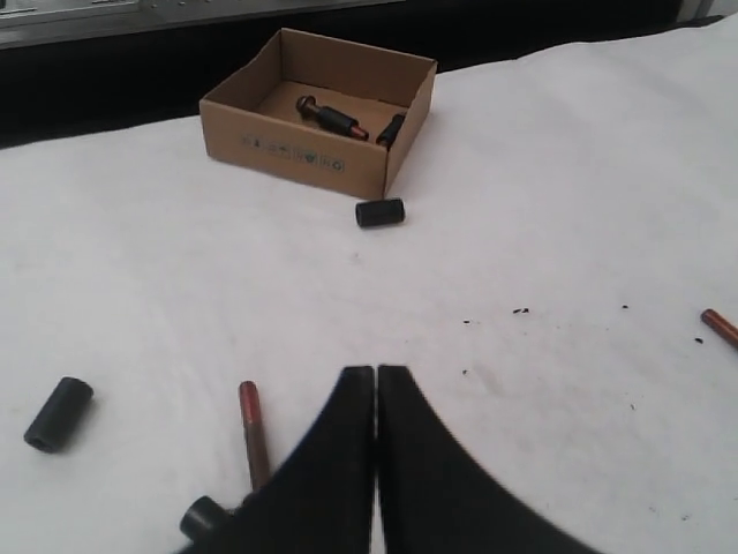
Estimate depth: the spot at (x=25, y=450). Roughly is fine. Tell me briefly.
=> Roughly 28 centimetres from the viewpoint.
what depth is the bolt @ (x=249, y=433) at
Roughly is fine. Tell me briefly.
=> The camera is 28 centimetres from the bolt @ (x=249, y=433).
depth of the spot at (x=46, y=324)
Roughly is fine. Tell me briefly.
=> 33 centimetres or so.
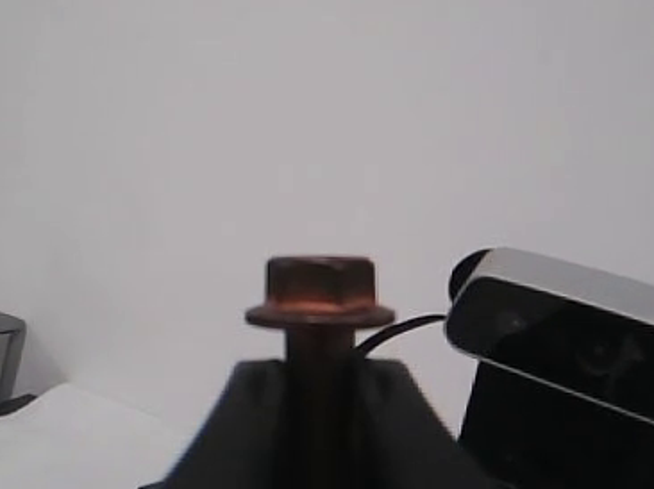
Estimate depth: the head-up bolt @ (x=311, y=295). Roughly is fine. Tell me briefly.
=> Roughly 11 centimetres from the viewpoint.
what depth is the spot at (x=308, y=404) at
Roughly is fine. Tell me briefly.
=> The camera is 11 centimetres from the spot at (x=308, y=404).
depth of the spot at (x=217, y=209)
Roughly is fine. Tell me briefly.
=> 78 centimetres or so.
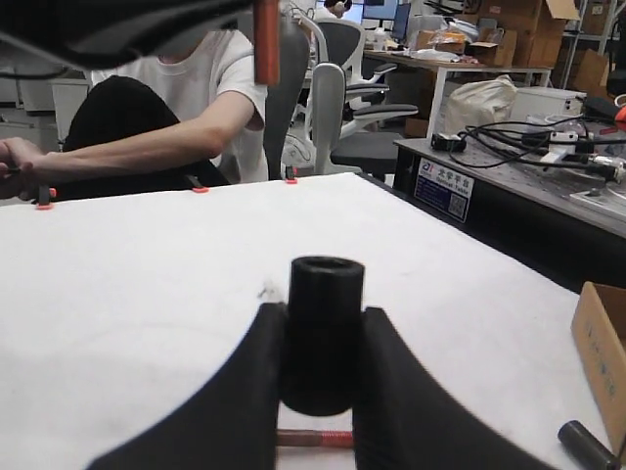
Estimate depth: the spot at (x=15, y=93). Roughly is fine. Tell me briefly.
=> Roughly 315 centimetres from the viewpoint.
what depth is the spot at (x=126, y=117) at
Roughly is fine. Tell me briefly.
=> The camera is 79 centimetres from the spot at (x=126, y=117).
depth of the black cylindrical sleeve @ (x=326, y=286)
Roughly is fine. Tell me briefly.
=> 10 centimetres or so.
